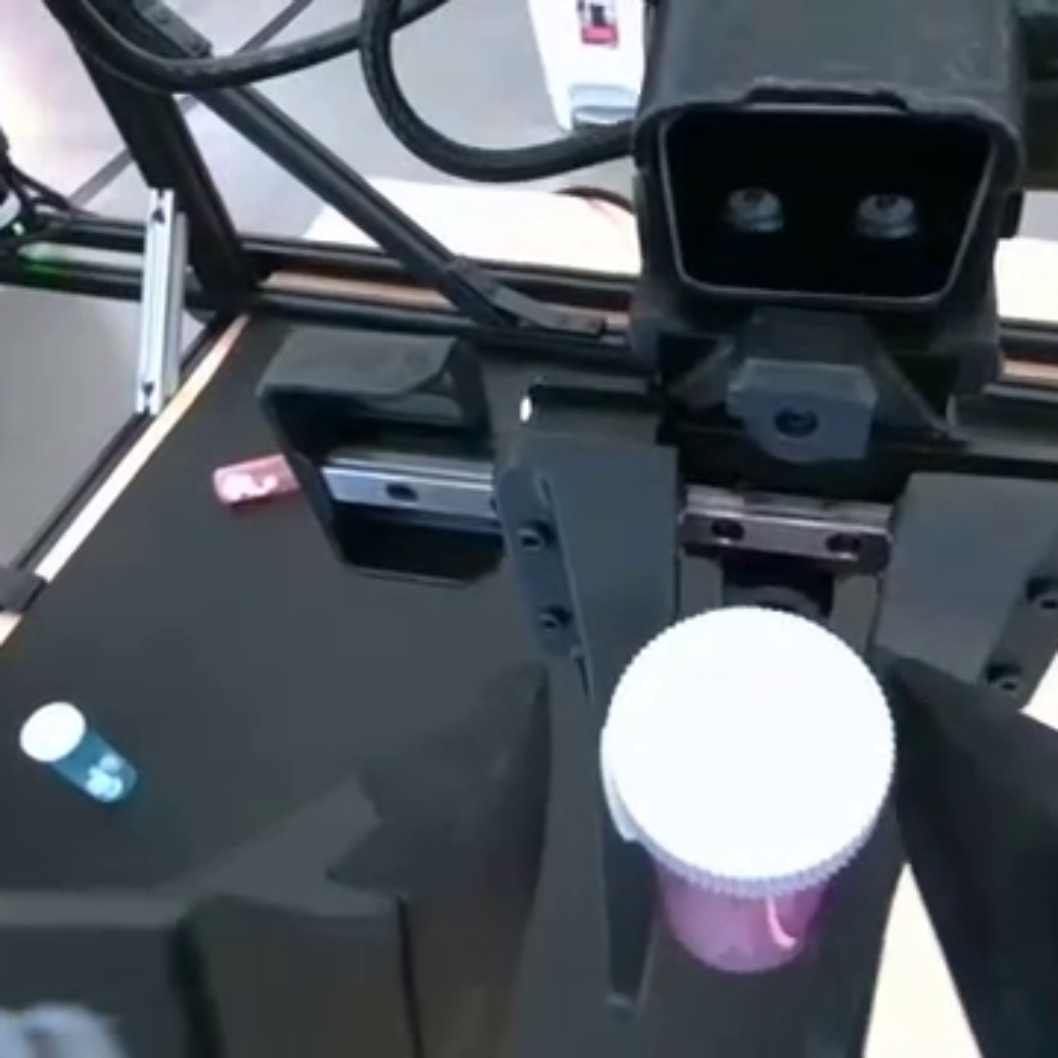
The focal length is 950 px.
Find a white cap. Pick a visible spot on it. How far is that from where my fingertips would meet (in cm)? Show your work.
Where the fingertips would meet: at (713, 697), depth ~ 10.9 cm
White cap: at (750, 750), depth ~ 8.6 cm
Forward = object depth - fingertip depth = 8.6 - 10.9 = -2.3 cm
Right of the fingertips ~ 0.1 cm
Down from the fingertips ~ 0.1 cm
Straight-line distance = sqrt(forward**2 + right**2 + down**2) = sqrt((-2.3)**2 + 0.1**2 + 0.1**2) = 2.3 cm
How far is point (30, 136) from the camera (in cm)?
264.8
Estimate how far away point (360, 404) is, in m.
0.162
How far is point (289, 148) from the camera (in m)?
0.586
